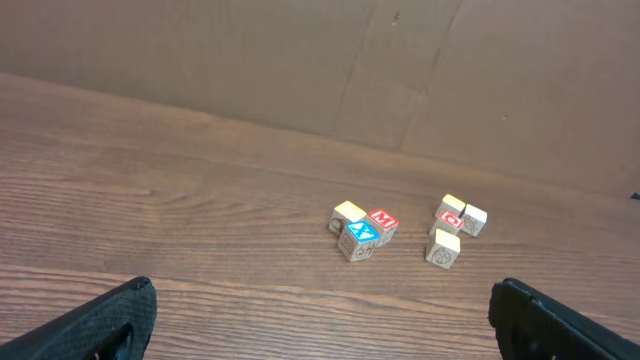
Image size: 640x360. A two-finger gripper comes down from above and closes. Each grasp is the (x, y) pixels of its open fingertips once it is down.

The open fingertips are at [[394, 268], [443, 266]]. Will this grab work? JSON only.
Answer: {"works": false, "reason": "finger_hits_object"}

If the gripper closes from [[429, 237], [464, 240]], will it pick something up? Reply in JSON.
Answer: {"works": false, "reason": "finger_hits_object"}

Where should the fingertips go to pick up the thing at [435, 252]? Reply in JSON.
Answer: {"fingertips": [[418, 244], [460, 261]]}

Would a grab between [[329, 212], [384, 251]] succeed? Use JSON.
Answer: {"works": true}

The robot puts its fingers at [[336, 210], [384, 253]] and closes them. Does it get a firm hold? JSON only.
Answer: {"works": true}

